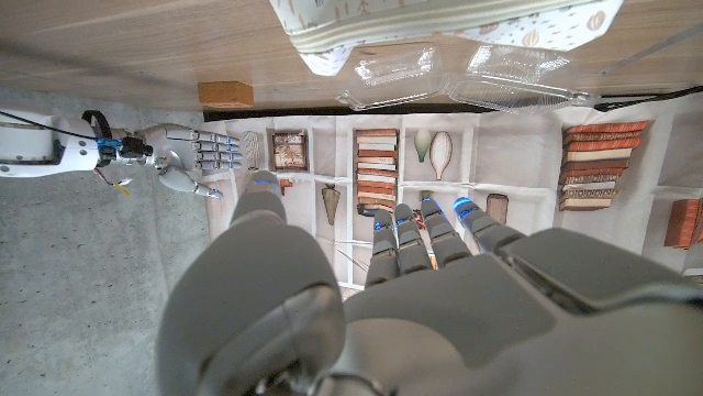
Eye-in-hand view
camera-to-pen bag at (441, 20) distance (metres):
0.129
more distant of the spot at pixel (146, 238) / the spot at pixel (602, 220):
spot at pixel (146, 238)
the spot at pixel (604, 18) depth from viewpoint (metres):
0.129
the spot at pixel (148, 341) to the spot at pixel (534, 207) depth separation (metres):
0.361
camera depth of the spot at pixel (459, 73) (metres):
0.362
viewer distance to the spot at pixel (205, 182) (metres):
0.958
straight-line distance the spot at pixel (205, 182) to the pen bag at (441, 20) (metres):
1.038
